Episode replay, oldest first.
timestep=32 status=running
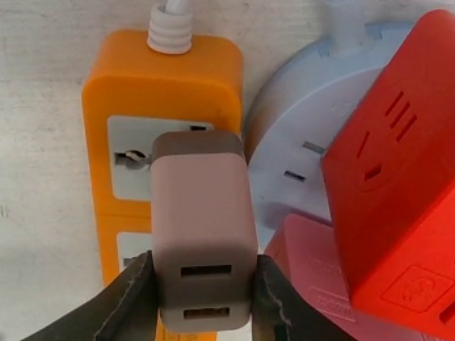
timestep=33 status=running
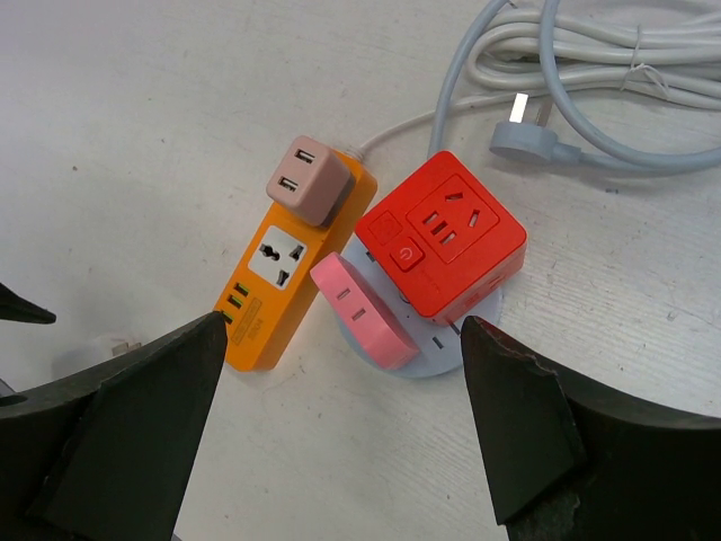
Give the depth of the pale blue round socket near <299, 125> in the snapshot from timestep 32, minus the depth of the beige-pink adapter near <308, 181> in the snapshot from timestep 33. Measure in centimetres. -8.0
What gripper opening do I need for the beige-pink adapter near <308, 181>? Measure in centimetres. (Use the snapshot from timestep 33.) 4.4
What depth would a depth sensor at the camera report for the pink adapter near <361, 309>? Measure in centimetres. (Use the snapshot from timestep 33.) 20.9
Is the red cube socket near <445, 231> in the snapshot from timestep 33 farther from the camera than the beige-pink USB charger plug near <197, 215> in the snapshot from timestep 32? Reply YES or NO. YES.
